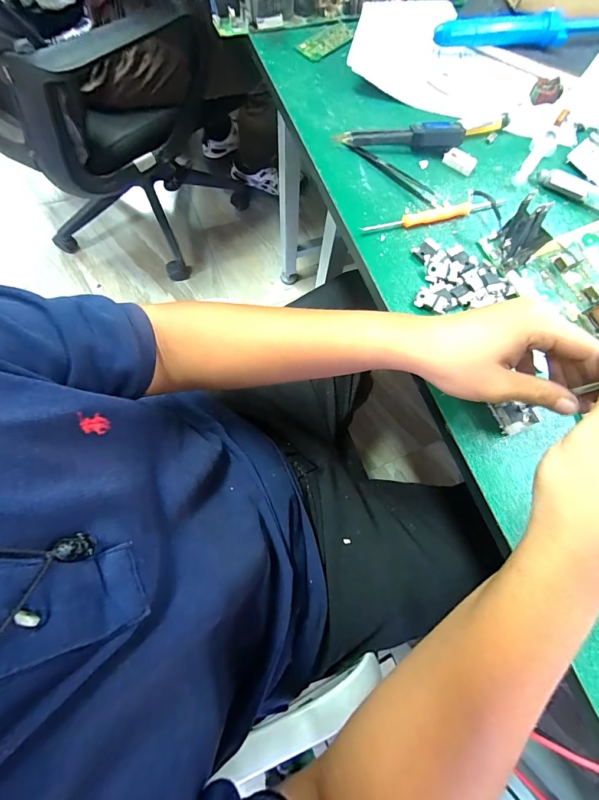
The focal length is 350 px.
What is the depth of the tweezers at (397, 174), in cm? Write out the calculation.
Edges: (349, 143), (436, 205)
Actual size across the view ≈ 11.6 cm
Apparent size = √((436 − 349)² + (205 − 143)²) = 107 px
Depth = focal length × actual size ÷ apparent size = 350 × 11.6 ÷ 107 = 37.9 cm
